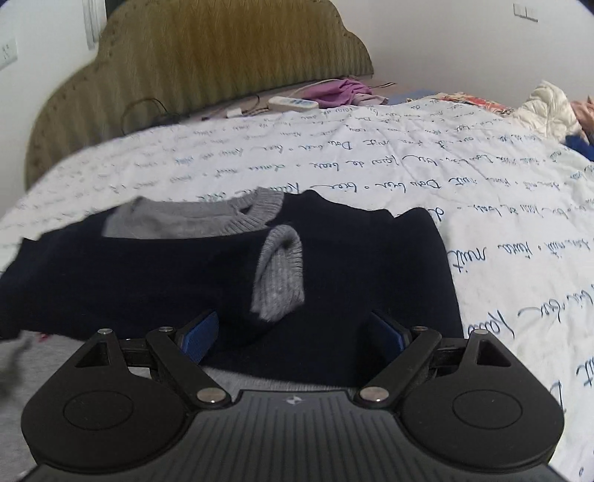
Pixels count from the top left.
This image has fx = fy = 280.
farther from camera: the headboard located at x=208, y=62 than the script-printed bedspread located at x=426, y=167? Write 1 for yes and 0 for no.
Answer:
1
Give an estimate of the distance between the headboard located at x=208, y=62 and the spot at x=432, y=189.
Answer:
104.8 cm
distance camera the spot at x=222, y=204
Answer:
28.4 cm
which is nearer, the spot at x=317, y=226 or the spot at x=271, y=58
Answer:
the spot at x=317, y=226
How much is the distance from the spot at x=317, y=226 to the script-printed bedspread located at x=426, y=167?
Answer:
20.3 cm
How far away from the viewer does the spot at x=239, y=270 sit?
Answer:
16.7 cm
